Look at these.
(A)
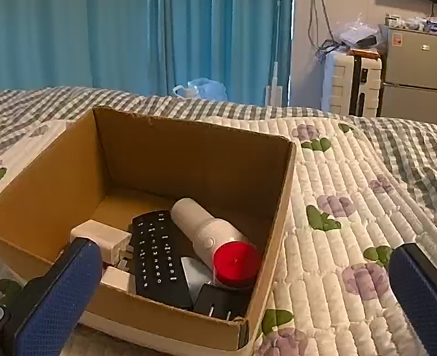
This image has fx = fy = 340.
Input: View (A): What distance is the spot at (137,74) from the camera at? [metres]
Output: 2.05 m.
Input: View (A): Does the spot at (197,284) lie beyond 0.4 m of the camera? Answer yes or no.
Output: No.
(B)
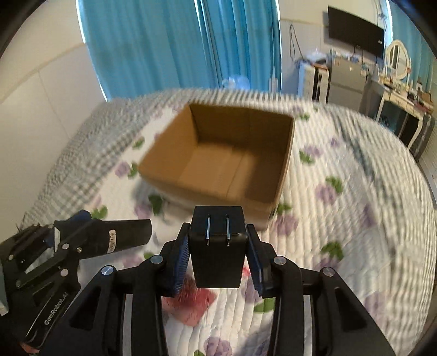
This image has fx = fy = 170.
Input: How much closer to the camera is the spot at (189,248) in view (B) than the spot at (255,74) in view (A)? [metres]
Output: 2.10 m.
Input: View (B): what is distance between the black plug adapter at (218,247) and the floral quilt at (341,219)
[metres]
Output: 0.23 m.
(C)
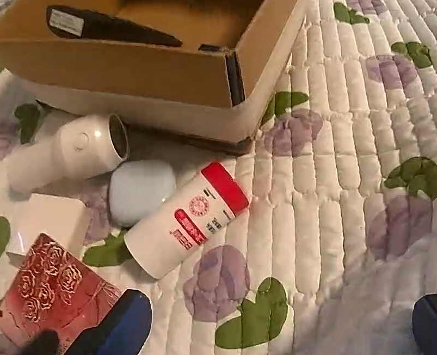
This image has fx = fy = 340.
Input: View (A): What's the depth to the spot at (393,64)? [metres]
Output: 1.53 m.
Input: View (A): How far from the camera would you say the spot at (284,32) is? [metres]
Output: 2.02 m.
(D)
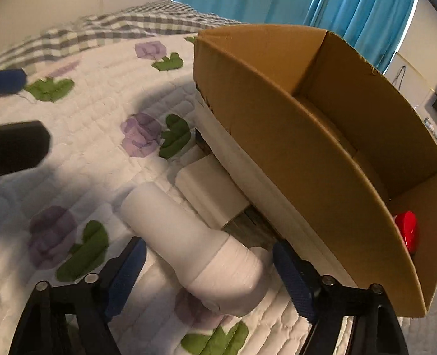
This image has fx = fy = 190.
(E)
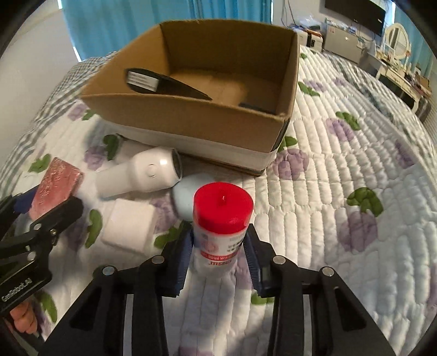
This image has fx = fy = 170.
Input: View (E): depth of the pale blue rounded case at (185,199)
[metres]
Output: 0.17 m.
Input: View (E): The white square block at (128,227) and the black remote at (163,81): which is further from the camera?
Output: The white square block.
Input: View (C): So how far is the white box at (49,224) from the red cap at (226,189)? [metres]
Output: 0.12 m.
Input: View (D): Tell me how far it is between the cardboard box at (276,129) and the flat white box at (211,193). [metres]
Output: 0.07 m.
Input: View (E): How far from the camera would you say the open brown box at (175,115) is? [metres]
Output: 0.12 m.
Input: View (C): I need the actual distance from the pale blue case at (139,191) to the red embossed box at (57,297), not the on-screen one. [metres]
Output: 0.09 m.
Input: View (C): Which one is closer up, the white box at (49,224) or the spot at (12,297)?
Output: The spot at (12,297).
